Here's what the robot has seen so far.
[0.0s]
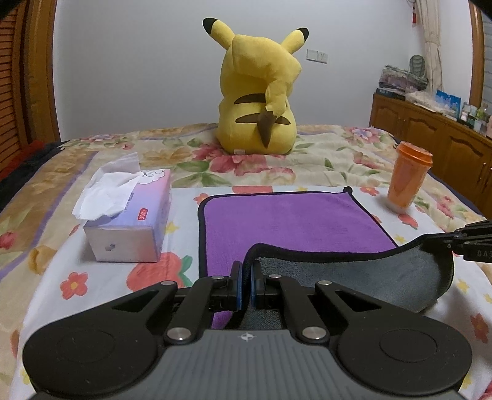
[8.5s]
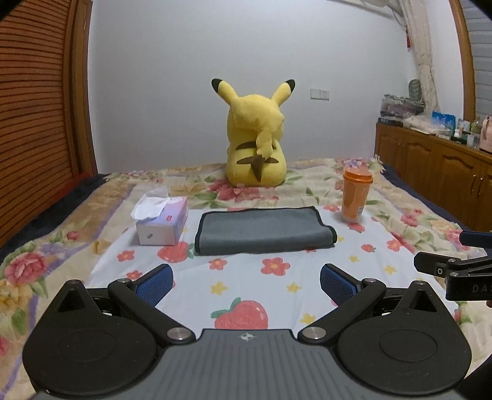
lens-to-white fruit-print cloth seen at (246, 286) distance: 37 cm
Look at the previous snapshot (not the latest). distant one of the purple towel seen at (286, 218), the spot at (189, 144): the spot at (189, 144)
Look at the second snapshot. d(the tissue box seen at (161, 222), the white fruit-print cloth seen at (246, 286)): 23 cm
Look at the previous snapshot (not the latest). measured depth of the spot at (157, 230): 25 cm
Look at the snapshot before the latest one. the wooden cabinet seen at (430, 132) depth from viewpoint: 107 cm
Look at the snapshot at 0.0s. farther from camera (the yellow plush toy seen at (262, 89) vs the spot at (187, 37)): the spot at (187, 37)
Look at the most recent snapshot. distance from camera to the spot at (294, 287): 36 cm
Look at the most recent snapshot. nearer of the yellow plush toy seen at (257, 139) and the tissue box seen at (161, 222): the tissue box
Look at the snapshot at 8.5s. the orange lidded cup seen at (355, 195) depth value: 53 cm
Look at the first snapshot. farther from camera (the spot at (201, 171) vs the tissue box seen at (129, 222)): the spot at (201, 171)
